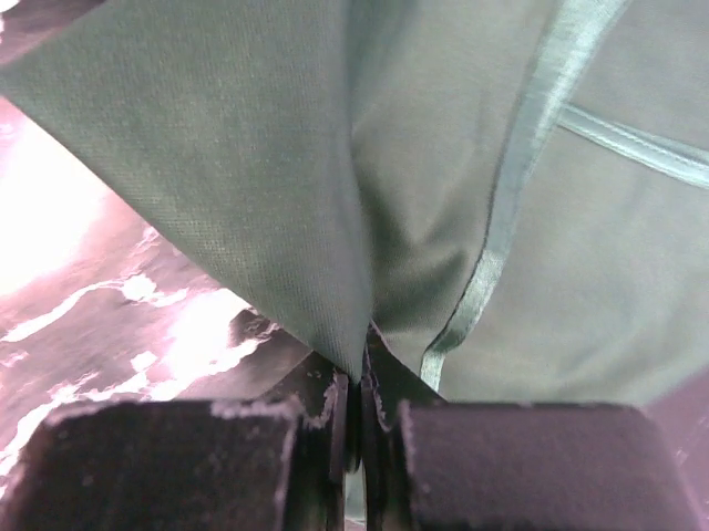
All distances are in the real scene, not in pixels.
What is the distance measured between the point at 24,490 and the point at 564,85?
0.159m

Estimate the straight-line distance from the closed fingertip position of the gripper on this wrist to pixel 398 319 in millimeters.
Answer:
16

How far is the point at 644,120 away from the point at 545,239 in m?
0.052

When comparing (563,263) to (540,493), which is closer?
(540,493)

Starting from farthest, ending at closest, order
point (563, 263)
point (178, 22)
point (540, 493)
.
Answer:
1. point (563, 263)
2. point (178, 22)
3. point (540, 493)

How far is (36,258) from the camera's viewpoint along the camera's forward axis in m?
0.126

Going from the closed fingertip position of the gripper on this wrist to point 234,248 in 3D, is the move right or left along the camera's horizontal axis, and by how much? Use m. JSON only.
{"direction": "left", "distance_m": 0.026}

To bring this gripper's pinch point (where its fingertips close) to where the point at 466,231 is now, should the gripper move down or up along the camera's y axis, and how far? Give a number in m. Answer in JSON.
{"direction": "up", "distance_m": 0.032}

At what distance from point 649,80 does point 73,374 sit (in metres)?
0.214

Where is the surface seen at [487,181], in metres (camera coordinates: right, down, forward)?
(0.043, -0.030, 0.145)

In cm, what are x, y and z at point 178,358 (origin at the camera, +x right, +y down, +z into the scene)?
(-6.0, 3.0, 14.4)

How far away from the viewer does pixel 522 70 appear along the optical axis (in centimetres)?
13.6

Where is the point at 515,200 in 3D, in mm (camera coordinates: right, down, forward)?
(54, -24, 148)

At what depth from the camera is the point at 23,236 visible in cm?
12.3

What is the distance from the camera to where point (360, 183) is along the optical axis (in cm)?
13.5

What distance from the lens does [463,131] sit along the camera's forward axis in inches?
5.44

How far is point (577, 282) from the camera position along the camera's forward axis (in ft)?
0.528

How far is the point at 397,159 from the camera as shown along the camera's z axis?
136 millimetres

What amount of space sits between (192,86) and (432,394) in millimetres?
80

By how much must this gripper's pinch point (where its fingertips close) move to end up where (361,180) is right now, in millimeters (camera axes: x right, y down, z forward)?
(3, -47, -14)

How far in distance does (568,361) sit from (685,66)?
11.1cm

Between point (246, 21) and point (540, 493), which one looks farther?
point (246, 21)

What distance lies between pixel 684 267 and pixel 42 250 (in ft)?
0.733

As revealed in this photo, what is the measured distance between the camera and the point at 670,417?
200mm

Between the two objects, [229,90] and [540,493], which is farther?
[229,90]

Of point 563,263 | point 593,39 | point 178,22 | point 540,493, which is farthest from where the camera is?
point 563,263

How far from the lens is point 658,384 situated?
0.185m
